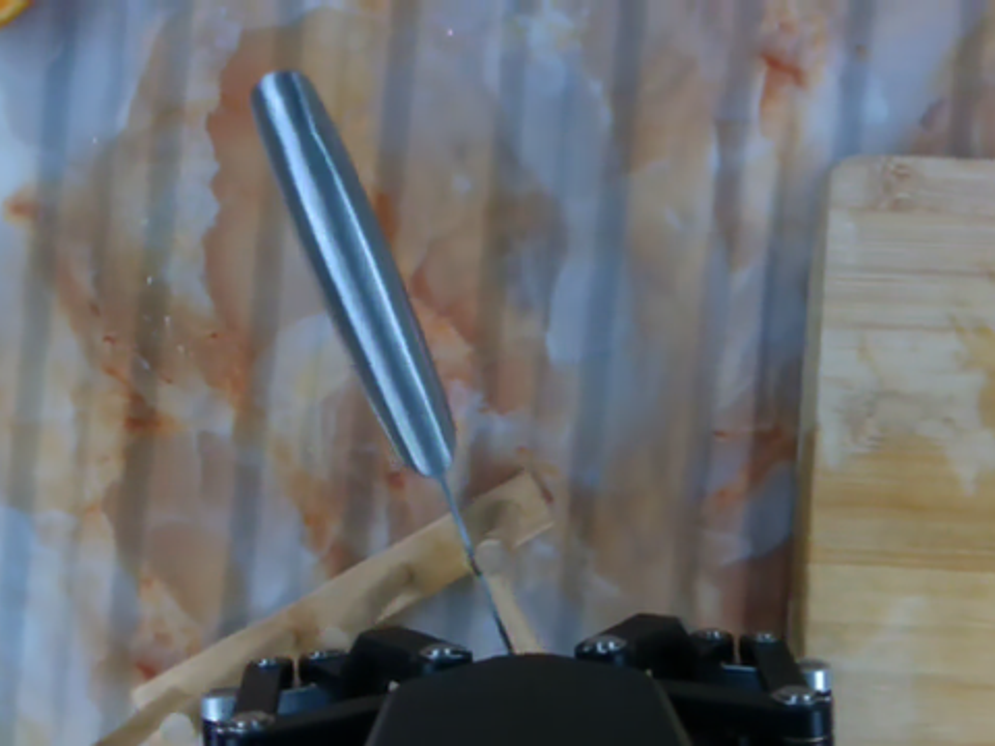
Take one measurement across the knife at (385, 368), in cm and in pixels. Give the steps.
Real span ≈ 1.9 cm
Edge pixels: (361, 378), (428, 351)
Apparent span = √((428 - 361)² + (378 - 351)²) = 72 px
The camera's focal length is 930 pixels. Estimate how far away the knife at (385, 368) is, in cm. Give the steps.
Distance = focal length × real span / apparent span = 930 × 1.9 / 72 = 24.5 cm
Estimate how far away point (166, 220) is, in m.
0.34
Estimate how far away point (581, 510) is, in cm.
33.9
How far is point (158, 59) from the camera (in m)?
0.33
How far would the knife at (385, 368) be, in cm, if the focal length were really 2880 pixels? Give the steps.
Distance = focal length × real span / apparent span = 2880 × 1.9 / 72 = 76.0 cm
